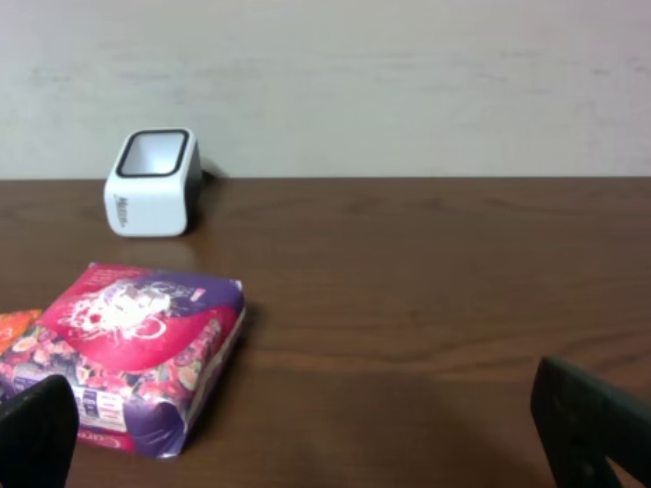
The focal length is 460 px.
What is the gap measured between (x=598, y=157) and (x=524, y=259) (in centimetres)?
23.6

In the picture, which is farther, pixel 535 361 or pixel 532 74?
pixel 532 74

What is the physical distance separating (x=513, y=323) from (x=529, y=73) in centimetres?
31.6

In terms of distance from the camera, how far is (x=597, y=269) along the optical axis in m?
0.41

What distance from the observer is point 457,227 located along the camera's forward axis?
482 millimetres

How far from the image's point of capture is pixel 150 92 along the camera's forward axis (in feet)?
1.81

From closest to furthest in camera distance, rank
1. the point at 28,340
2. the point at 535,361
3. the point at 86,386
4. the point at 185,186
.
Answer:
the point at 86,386 < the point at 28,340 < the point at 535,361 < the point at 185,186

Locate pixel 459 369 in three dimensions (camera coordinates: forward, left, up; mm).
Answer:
(316, -91, -86)

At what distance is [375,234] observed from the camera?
0.47 m

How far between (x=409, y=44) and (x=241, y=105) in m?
0.21

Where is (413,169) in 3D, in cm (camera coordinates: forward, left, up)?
(58.9, -11.1, 9.5)

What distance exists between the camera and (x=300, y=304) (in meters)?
0.38

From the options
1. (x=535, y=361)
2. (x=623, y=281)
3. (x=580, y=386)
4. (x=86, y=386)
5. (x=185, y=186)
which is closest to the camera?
(x=580, y=386)

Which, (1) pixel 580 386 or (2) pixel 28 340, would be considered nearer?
(1) pixel 580 386

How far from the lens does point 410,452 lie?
264 millimetres

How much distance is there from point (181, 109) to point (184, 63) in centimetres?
5.6

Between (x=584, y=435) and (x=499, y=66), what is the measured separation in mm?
518

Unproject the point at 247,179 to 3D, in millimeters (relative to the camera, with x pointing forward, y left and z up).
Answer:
(600, 105, 86)

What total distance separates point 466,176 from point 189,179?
343 millimetres

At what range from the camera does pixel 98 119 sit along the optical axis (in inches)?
22.45

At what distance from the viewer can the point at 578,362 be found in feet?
1.05

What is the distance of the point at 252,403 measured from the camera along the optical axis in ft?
0.96
